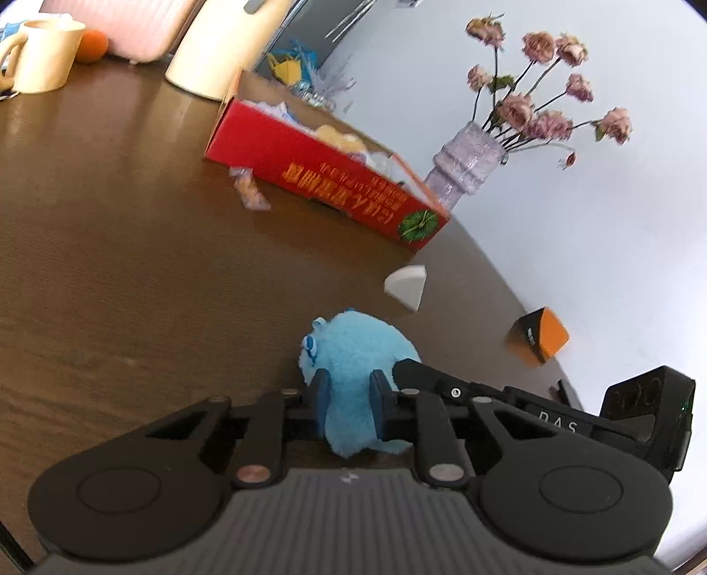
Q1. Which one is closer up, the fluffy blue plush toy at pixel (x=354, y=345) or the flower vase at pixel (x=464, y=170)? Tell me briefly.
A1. The fluffy blue plush toy, it seems.

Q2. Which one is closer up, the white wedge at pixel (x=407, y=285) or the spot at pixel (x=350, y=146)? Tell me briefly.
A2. The white wedge at pixel (x=407, y=285), it seems.

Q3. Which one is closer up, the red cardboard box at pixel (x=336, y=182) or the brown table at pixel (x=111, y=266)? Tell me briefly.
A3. The brown table, it seems.

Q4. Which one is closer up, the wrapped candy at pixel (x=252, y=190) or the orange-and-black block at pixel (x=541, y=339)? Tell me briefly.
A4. The wrapped candy, it seems.

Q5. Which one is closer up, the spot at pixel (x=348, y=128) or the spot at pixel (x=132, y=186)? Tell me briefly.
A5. The spot at pixel (x=132, y=186), it seems.

